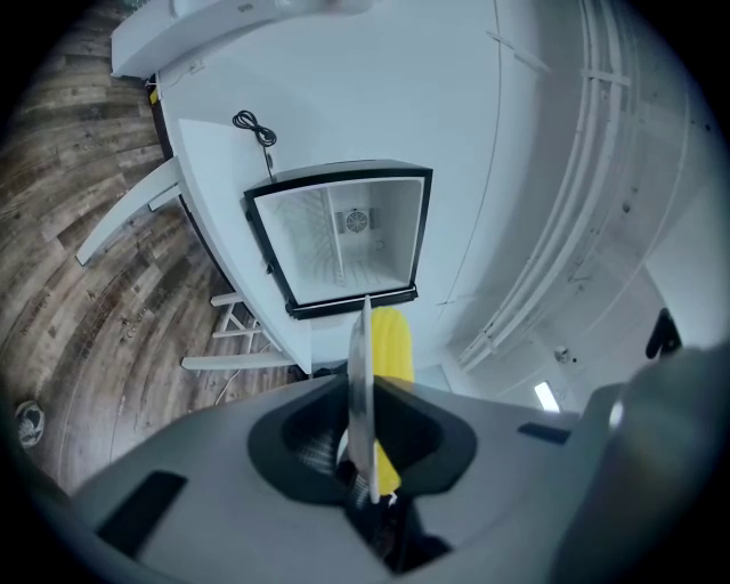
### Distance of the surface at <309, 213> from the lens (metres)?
0.564

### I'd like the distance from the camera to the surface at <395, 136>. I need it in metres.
0.773

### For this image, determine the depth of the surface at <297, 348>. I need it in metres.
0.607

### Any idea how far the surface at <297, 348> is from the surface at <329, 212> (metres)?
0.514

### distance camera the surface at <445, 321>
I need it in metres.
2.297

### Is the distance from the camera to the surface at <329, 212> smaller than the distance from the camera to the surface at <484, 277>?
yes

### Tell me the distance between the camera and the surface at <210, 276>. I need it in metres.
0.959

